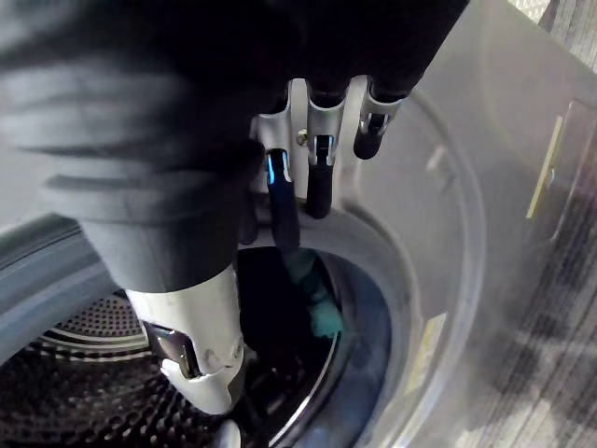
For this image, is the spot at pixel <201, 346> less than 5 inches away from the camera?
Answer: Yes
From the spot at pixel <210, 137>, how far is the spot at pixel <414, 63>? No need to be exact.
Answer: 2 inches
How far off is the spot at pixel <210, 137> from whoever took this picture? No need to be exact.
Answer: 2 inches
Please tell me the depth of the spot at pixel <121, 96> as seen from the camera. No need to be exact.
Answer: 2 inches
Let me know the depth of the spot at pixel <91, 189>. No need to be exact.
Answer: 2 inches
